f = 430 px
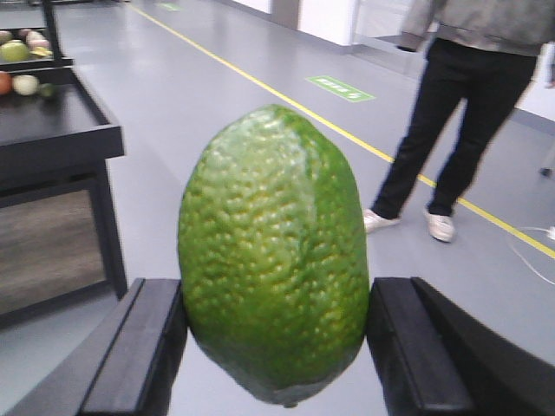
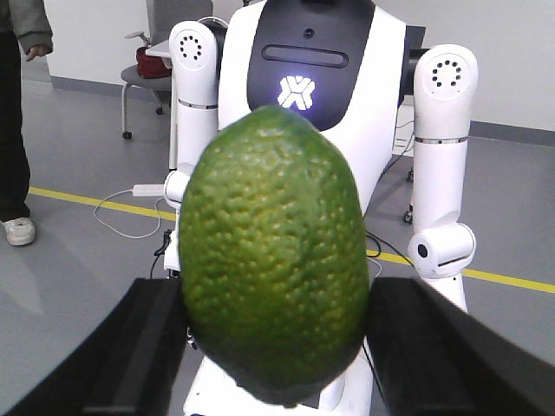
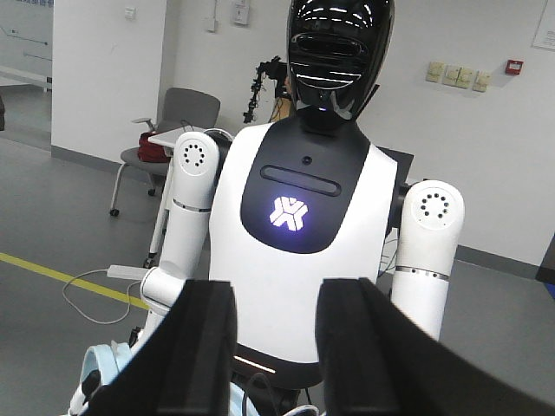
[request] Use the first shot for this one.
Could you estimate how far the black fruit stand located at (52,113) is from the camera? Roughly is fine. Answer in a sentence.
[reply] From the lens, the black fruit stand located at (52,113) is about 1.5 m away.
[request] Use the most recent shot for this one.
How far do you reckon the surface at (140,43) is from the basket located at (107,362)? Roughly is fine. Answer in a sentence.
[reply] The surface at (140,43) and the basket located at (107,362) sit about 3.6 m from each other.
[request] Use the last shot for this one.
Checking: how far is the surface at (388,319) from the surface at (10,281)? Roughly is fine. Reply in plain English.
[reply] Straight-line distance, the surface at (388,319) to the surface at (10,281): 2.6 m.
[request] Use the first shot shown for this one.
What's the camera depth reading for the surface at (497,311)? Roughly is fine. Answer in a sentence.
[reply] The depth of the surface at (497,311) is 1.7 m.
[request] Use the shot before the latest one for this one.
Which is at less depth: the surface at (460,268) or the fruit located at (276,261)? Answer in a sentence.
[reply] Between the surface at (460,268) and the fruit located at (276,261), the one that comes first in depth is the fruit located at (276,261).
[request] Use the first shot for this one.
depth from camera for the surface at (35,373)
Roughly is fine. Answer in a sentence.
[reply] The surface at (35,373) appears at a camera distance of 1.4 m.
